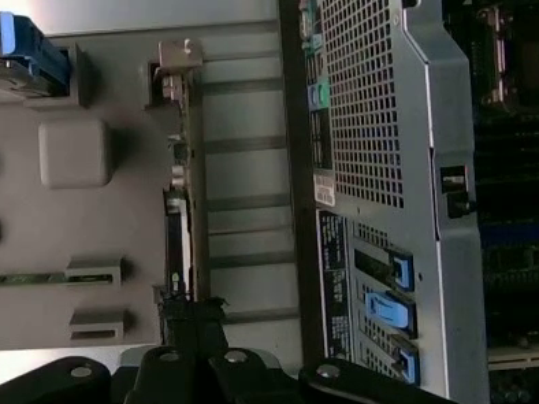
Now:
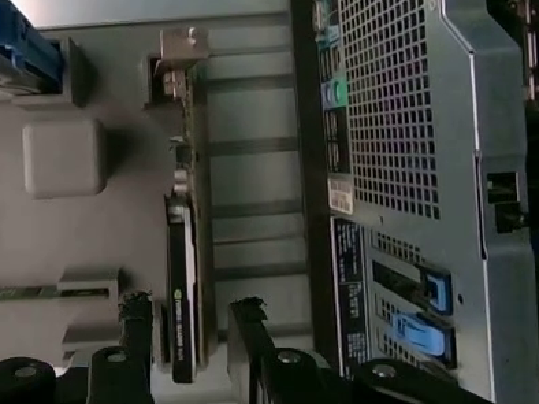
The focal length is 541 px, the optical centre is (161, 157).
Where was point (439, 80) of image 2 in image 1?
[402, 86]
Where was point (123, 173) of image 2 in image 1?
[127, 168]
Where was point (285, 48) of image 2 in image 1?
[274, 54]
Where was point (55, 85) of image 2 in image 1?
[63, 88]
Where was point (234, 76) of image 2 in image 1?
[228, 79]
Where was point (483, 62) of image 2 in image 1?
[436, 71]
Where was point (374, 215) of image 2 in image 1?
[352, 207]
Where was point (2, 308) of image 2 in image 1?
[13, 294]
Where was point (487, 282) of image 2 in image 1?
[440, 261]
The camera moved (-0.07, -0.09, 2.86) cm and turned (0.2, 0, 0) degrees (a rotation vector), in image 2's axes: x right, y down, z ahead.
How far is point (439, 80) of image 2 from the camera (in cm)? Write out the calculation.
In image 1: (402, 86)
Lens distortion: small
Without the rotation = (402, 86) rotated by (-0.2, 0, 0) degrees = (402, 88)
Parallax in x = 402 - 439 = -37 px
Pixels from centre = 402 - 161 = 241 px
Depth = (focal length × move right - pixels from centre × move ahead) / parallax = (541 × (-0.07) - 241 × 2.86) / (-37) = (-37.87 - 689.26) / (-37) = -727.13 / (-37) = 19.7 cm
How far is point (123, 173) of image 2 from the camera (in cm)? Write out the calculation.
In image 1: (127, 168)
Lens distortion: small
Without the rotation = (127, 168) rotated by (-0.2, 0, 0) degrees = (127, 170)
Parallax in x = 127 - 123 = 4 px, too small to triangulate
Estimated depth ≈ 33.6 cm
